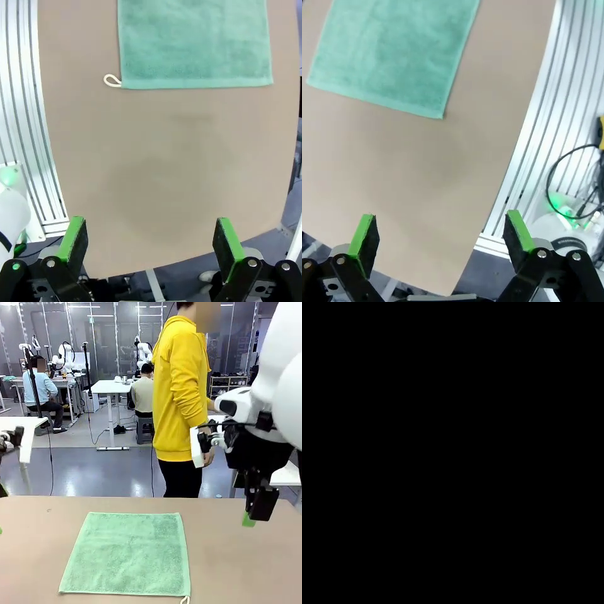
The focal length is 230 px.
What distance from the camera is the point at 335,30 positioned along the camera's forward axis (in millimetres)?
415

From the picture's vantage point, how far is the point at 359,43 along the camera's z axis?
41.5 centimetres

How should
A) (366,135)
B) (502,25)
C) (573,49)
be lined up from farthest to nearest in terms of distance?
(573,49)
(366,135)
(502,25)

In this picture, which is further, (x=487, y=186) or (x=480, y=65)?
(x=487, y=186)

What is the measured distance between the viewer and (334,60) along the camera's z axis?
0.43m

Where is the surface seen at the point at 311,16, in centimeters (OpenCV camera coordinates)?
(-34.6, -33.7, 41.6)

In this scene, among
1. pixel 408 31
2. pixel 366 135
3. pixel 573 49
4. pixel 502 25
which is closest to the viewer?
pixel 502 25

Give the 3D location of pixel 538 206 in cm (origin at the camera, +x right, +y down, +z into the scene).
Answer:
(22.8, 14.7, 56.8)

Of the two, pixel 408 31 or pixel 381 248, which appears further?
pixel 381 248

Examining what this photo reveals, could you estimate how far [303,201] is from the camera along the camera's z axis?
0.52 meters

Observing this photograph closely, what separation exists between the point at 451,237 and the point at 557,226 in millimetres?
257

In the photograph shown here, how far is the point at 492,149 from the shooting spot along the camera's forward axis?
418mm

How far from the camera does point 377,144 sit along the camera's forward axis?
0.45 metres

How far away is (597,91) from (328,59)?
0.66 metres

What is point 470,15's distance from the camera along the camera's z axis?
37.6 centimetres

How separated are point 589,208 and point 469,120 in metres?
0.39

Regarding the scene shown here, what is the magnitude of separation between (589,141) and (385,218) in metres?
0.54

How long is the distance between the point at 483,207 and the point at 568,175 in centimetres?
26.4

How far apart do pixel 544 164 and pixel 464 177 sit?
0.782ft

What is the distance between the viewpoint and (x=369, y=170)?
1.521 ft

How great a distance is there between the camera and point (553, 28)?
478 millimetres

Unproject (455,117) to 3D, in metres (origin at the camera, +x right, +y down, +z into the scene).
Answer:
(0.005, -0.062, 0.417)

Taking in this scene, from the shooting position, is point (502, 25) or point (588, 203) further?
point (588, 203)
